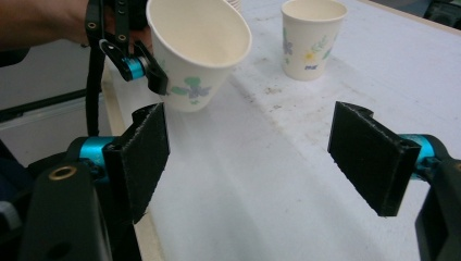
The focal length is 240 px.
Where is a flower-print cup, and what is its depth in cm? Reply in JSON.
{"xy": [328, 11], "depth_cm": 28.3}
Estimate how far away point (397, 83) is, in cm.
29.2
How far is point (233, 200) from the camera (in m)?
0.196
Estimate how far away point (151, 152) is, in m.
0.091
